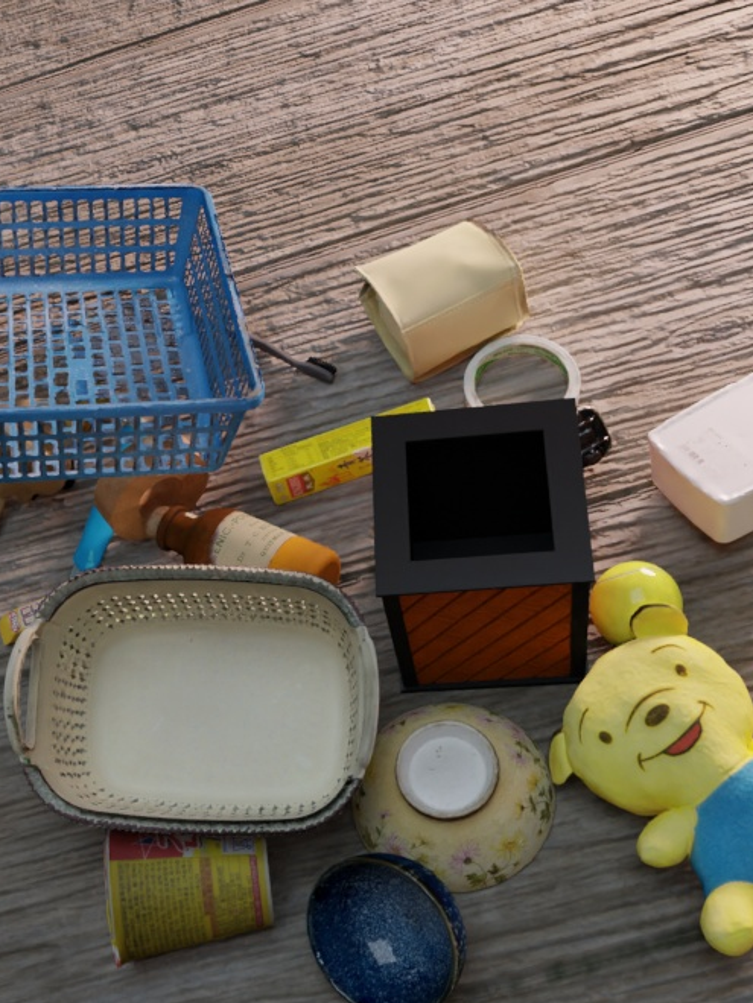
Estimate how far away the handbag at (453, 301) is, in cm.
117.9
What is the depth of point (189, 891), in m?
0.931
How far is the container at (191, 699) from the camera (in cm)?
99.1
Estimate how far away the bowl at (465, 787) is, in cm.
98.7
